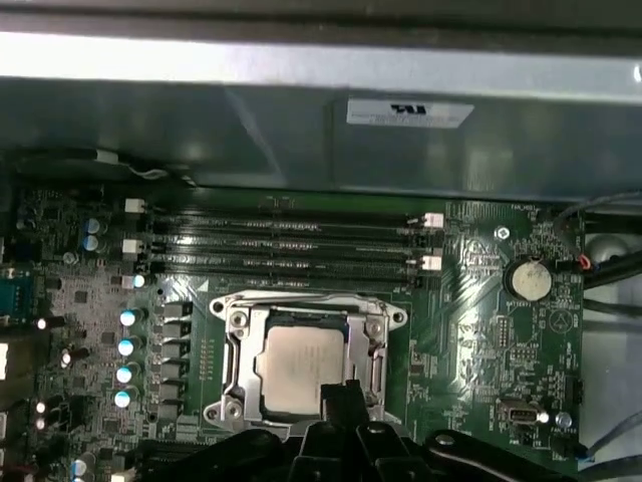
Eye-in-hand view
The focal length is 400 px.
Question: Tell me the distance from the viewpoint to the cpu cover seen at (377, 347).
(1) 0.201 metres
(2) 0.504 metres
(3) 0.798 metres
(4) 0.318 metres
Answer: (1) 0.201 metres

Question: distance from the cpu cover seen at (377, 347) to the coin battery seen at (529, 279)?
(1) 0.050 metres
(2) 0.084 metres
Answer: (2) 0.084 metres

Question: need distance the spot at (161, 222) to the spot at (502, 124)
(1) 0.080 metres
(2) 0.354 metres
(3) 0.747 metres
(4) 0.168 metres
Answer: (4) 0.168 metres

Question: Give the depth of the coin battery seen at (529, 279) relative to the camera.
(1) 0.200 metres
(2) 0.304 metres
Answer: (1) 0.200 metres

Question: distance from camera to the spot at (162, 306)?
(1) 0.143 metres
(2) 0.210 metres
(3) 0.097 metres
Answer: (2) 0.210 metres

